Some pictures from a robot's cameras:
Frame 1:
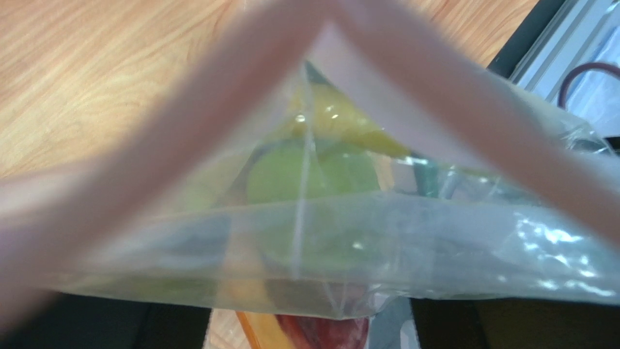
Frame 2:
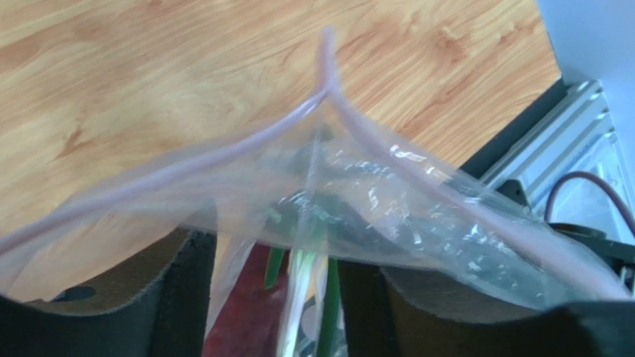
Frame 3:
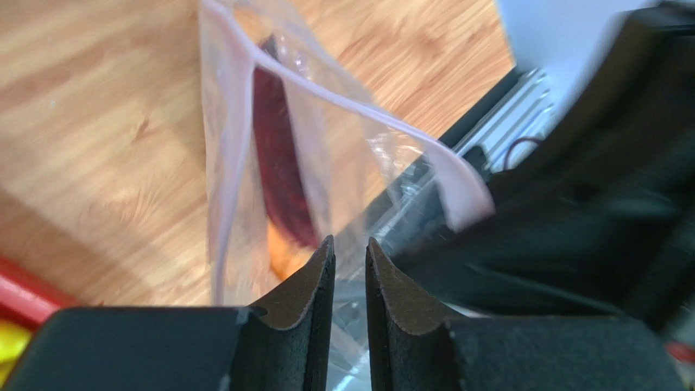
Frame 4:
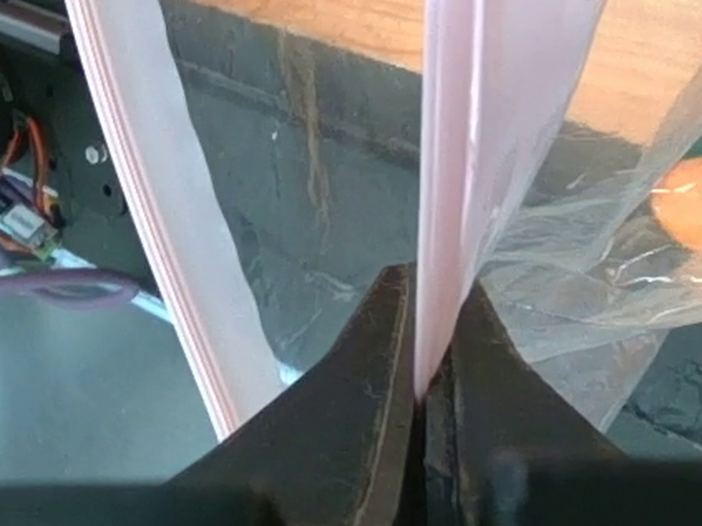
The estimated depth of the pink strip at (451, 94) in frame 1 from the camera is 271 mm.
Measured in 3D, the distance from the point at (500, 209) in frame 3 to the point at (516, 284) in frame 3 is 29 mm.
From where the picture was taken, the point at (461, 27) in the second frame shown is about 459 mm away.
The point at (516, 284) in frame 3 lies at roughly 124 mm from the camera.
